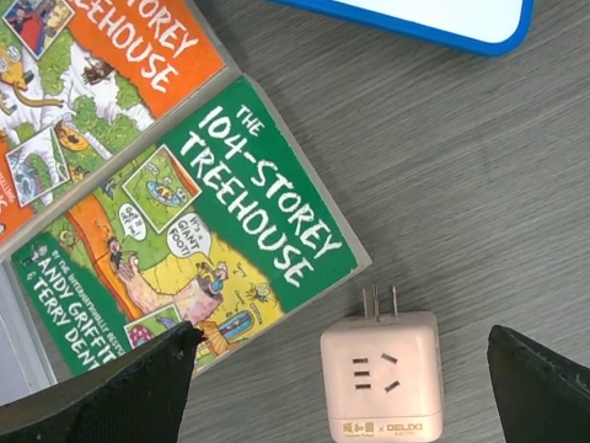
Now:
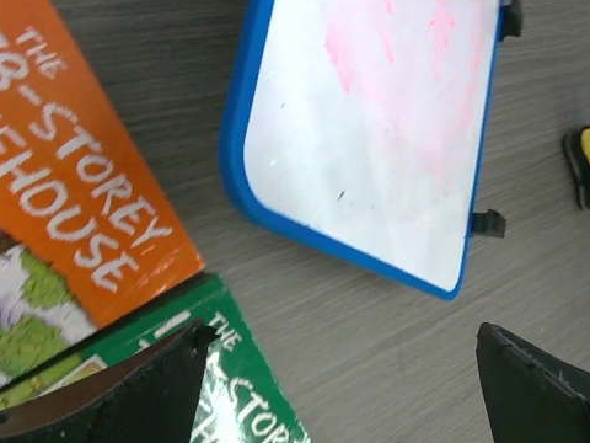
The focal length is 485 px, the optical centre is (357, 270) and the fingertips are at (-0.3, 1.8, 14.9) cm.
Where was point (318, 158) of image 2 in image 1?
out of view
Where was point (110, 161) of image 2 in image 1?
[156, 0]
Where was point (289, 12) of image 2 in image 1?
out of view
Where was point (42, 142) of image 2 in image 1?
out of view
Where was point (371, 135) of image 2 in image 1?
out of view
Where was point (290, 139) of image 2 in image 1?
out of view
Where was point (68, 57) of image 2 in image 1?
out of view
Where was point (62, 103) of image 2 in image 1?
out of view
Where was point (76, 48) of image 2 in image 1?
out of view
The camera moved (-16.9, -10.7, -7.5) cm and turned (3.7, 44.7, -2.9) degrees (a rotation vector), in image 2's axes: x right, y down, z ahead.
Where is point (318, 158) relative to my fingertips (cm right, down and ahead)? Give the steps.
Same point in image 1: out of view, so can't triangulate
Depth ≈ 16.2 cm
Right of the camera = (x - centre x) × depth / focal length = (318 - 357) × 16.2 / 485 = -1.3 cm
Down from the camera = (y - centre y) × depth / focal length = (158 - 270) × 16.2 / 485 = -3.7 cm
Offset = (right, down, depth) - fingertips = (-1.3, -3.7, 16.2) - (-0.3, 1.8, 14.9) = (-1.0, -5.5, 1.3) cm
If I closed now, would that point be between the fingertips? no
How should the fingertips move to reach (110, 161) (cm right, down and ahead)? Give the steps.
Same point in image 1: (156, 0)
Lens distortion: small
Corrected for the turn = (156, 0) rotated by (-3.7, -44.7, 2.9) degrees = (-680, -302)
Shift in x = -680 - 110 = -790 px
Pixels from centre = -680 - 357 = -1037 px
Depth = (focal length × move right - pixels from centre × move ahead) / shift = (485 × (-16.9) - (-1037) × (-7.5)) / (-790) = (-8196.5 - 7777.5) / (-790) = -15974 / (-790) = 20.2 cm
Right of the camera ≈ -10.4 cm
Down from the camera ≈ -4.6 cm
Offset = (right, down, depth) - fingertips = (-10.4, -4.6, 20.2) - (-0.3, 1.8, 14.9) = (-10.1, -6.4, 5.3) cm
If I closed now, would that point be between the fingertips? no
